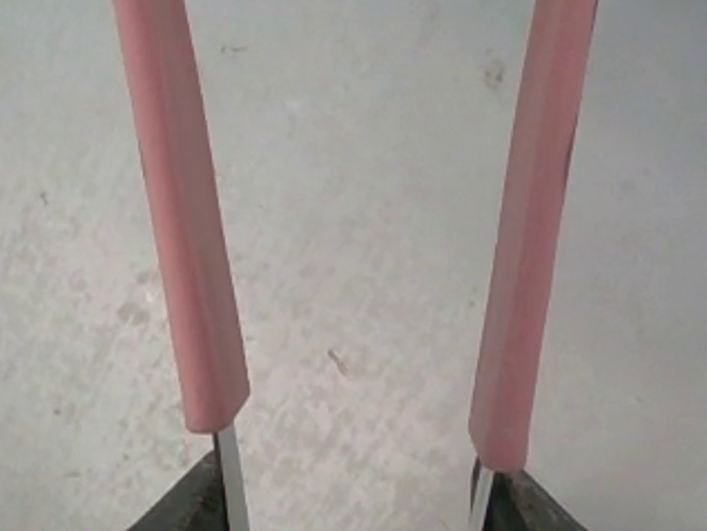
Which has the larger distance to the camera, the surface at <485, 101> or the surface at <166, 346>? Farther: the surface at <166, 346>
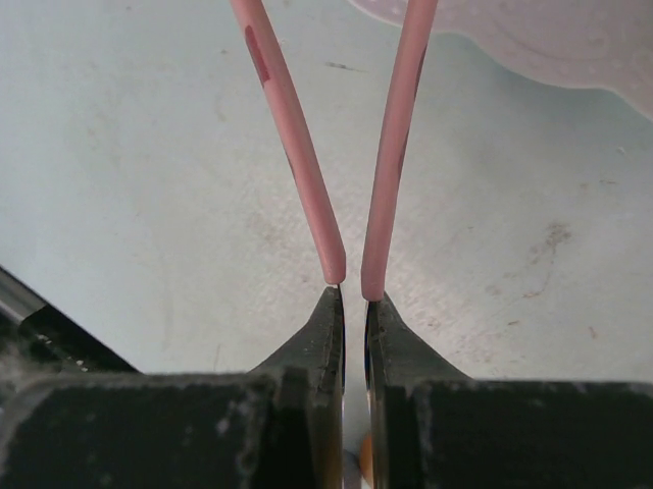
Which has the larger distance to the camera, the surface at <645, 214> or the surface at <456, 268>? Farther: the surface at <456, 268>
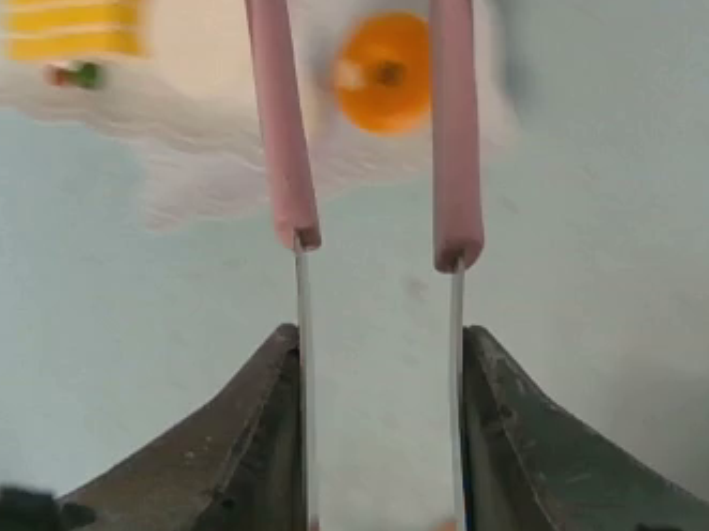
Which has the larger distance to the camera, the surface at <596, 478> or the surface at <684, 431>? Farther: the surface at <684, 431>
